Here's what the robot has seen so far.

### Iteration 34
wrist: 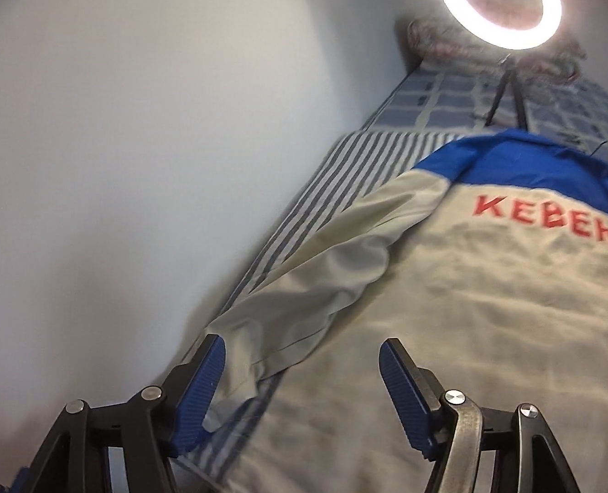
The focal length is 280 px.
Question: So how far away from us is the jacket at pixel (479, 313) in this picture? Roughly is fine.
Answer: 27 centimeters

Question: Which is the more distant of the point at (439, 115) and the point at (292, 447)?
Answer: the point at (439, 115)

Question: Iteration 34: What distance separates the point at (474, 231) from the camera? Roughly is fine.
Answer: 32 centimeters


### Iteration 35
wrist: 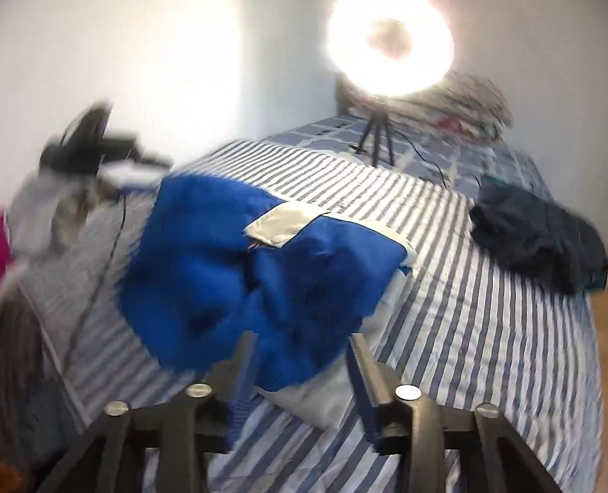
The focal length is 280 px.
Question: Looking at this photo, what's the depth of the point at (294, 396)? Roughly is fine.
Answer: 25 centimeters

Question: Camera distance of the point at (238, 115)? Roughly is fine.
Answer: 77 centimeters

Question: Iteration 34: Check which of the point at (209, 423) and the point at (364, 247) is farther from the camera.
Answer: the point at (364, 247)

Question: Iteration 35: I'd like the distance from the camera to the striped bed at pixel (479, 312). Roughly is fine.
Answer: 33 centimeters

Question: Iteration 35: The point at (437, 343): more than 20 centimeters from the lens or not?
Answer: yep

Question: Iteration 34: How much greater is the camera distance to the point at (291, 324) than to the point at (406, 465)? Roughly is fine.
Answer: 12 centimeters

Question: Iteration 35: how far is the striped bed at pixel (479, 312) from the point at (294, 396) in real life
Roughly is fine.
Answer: 28 centimeters

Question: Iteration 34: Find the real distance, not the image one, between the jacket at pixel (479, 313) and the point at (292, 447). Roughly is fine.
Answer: 26 centimeters

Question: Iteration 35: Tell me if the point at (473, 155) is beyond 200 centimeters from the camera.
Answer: nope

